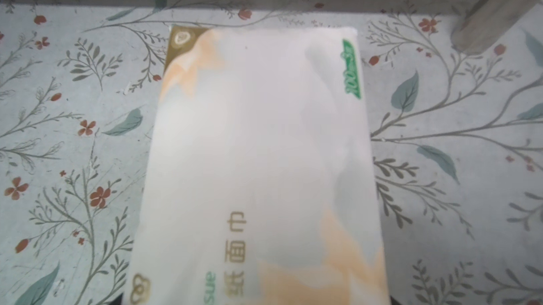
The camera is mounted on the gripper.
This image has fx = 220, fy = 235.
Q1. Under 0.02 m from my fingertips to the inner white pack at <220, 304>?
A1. No

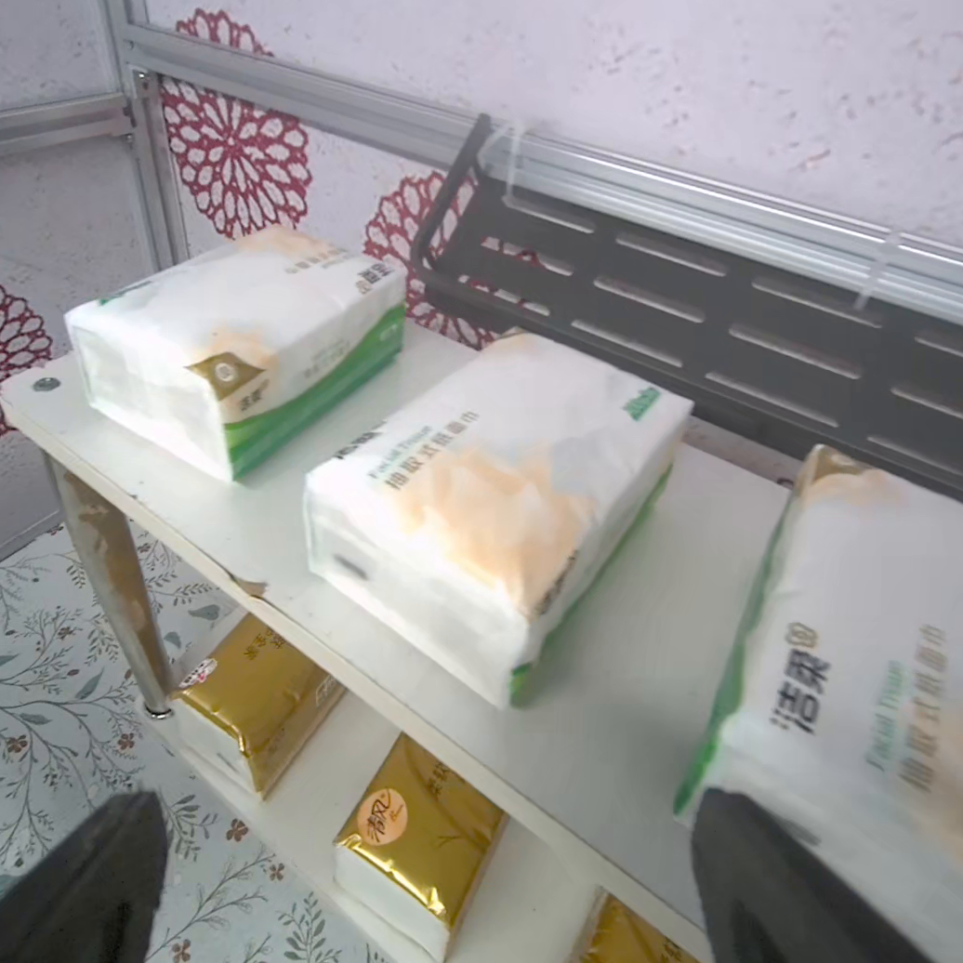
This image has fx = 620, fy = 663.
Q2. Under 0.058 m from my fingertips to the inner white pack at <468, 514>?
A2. No

